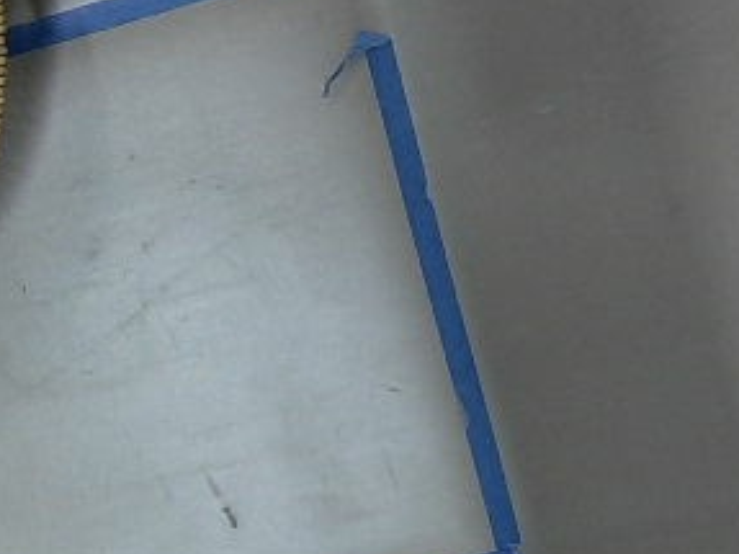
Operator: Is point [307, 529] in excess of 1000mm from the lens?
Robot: No.
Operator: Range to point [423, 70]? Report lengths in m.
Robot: The z-distance from the camera to point [423, 70] is 0.414m.
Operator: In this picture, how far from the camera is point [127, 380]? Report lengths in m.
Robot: Looking through the camera, point [127, 380] is about 0.438m away.
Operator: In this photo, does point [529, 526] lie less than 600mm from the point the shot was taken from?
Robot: Yes.
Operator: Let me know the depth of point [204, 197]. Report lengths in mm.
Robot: The distance between the lens and point [204, 197] is 423mm.
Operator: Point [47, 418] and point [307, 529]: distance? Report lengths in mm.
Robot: Point [307, 529] lies at a distance from point [47, 418] of about 106mm.
